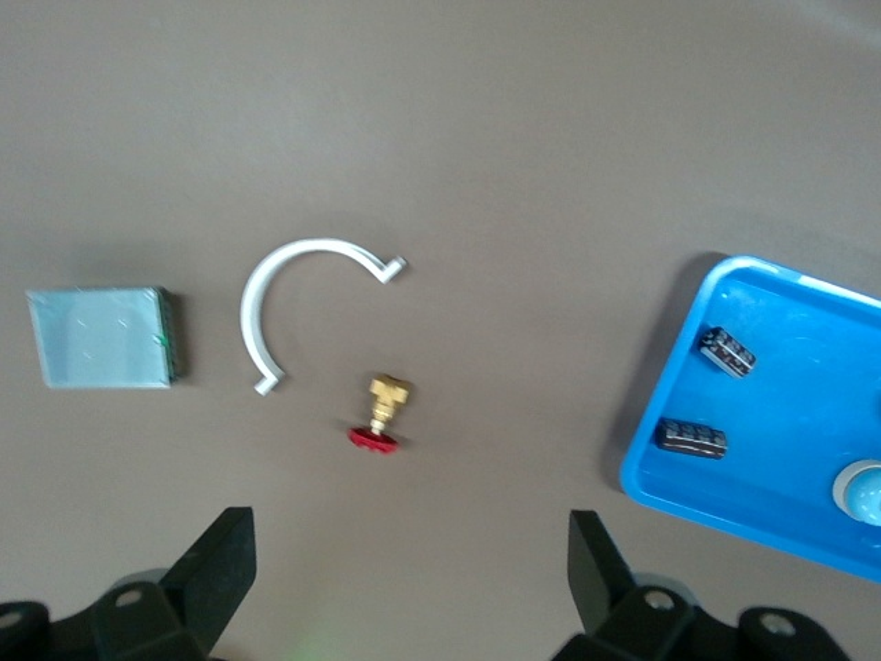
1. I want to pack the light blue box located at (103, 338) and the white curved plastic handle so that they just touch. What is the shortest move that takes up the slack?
70 millimeters
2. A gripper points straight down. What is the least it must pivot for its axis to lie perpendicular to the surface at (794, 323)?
0°
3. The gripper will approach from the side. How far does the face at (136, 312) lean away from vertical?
89°
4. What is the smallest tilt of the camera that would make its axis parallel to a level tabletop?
79°
